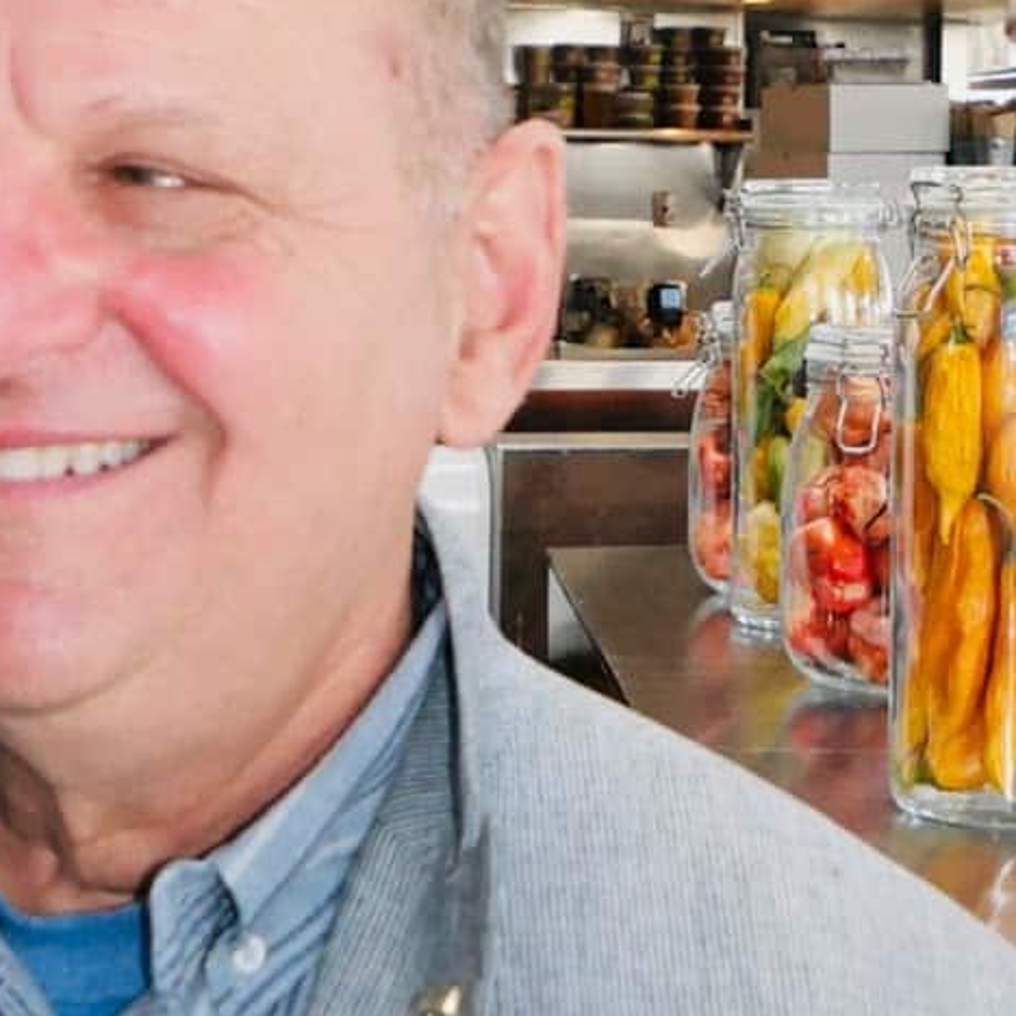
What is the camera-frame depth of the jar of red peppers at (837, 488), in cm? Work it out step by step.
Opposite edges: (842, 327), (837, 691)
Physical size across the line of sight ≈ 27.0 cm
Apparent size = sqrt((842 - 837)^2 + (691 - 327)^2) = 364 px
Focal length ≈ 2480 px
Depth = focal length * physical size / apparent size = 2480 * 27.0 / 364 = 184.0 cm
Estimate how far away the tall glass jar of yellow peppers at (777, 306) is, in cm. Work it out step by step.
Opposite edges: (786, 181), (774, 636)
Physical size across the line of sight ≈ 38.8 cm
Apparent size = sqrt((786 - 774)^2 + (636 - 181)^2) = 455 px
Depth = focal length * physical size / apparent size = 2480 * 38.8 / 455 = 211.5 cm
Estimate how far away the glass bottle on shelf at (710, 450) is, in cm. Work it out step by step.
Opposite edges: (715, 303), (715, 599)
Physical size across the line of sight ≈ 28.5 cm
Apparent size = 599 - 303 = 296 px
Depth = focal length * physical size / apparent size = 2480 * 28.5 / 296 = 238.8 cm
